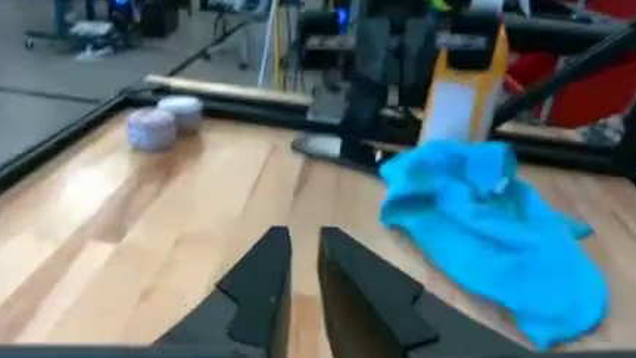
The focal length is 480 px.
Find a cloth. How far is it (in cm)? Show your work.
Location: (479, 218)
Opposite edges: (406, 151), (602, 313)
Size in the image = sqrt((602 - 406)^2 + (313 - 151)^2) = 254 px
Physical size: about 23.9 cm
Distance from the camera = focal length * physical size / size in the image = 480 * 23.9 / 254 = 45.2 cm
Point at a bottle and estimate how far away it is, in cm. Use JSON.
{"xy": [471, 62], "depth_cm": 47.9}
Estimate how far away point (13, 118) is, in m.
2.676
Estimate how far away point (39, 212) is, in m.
0.467
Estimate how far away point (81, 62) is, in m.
3.752
